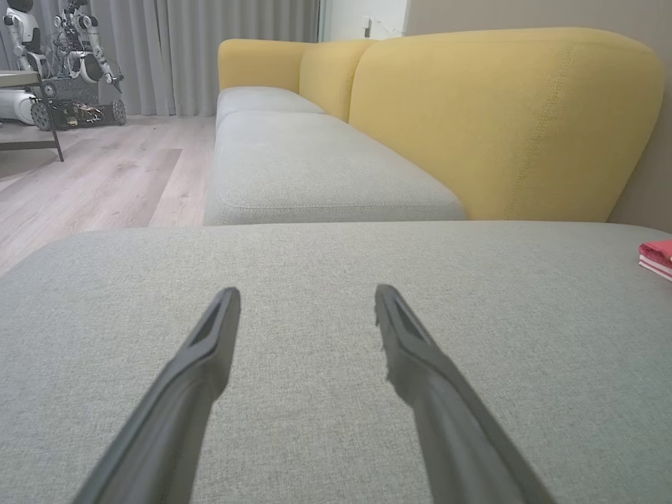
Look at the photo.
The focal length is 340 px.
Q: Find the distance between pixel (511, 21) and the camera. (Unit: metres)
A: 1.101 m
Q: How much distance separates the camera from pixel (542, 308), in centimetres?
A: 35.2 cm
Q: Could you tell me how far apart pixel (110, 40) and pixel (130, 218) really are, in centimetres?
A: 269.3 cm
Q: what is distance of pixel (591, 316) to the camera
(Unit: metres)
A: 0.348 m
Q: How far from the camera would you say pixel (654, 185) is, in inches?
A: 29.6 in
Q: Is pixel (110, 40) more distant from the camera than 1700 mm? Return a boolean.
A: true
